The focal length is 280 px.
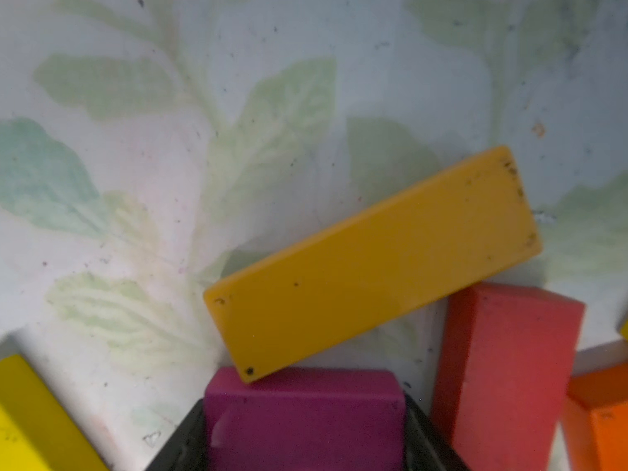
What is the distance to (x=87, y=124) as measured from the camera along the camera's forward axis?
0.281 ft

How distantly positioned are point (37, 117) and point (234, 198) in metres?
0.07

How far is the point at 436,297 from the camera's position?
0.260 ft

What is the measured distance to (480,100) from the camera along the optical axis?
8.8 cm

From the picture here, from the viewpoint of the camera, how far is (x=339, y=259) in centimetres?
7.7

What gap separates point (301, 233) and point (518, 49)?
0.261 feet

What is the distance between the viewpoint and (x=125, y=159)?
87 millimetres

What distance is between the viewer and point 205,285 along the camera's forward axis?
0.301 feet

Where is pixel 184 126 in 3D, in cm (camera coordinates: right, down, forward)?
(-4.1, -3.2, 8.6)

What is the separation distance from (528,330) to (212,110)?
11.0 cm

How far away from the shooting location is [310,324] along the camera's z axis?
0.08 metres

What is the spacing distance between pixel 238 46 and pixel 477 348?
0.355 feet

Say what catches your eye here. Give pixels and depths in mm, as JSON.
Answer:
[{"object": "magenta block", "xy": [305, 425], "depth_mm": 79}, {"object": "amber block", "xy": [371, 266], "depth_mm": 78}, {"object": "red block", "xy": [505, 369], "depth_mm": 83}]

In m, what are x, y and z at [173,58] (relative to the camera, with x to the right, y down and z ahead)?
(-0.044, -0.051, 0.084)

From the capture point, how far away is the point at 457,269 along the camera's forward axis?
0.257 feet
